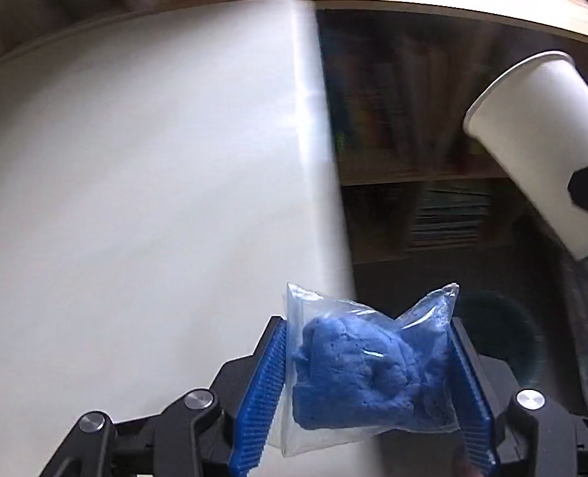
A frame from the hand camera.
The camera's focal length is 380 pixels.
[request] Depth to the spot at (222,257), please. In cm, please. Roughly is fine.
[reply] It's 20 centimetres away.
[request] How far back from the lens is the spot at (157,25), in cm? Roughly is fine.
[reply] Roughly 33 centimetres.
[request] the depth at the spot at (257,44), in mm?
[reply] 303 millimetres.
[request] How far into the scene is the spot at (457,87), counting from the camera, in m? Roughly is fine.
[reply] Its depth is about 0.49 metres.
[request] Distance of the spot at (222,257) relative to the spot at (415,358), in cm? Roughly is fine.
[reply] approx 13 centimetres
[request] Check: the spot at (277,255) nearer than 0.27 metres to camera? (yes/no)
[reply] Yes
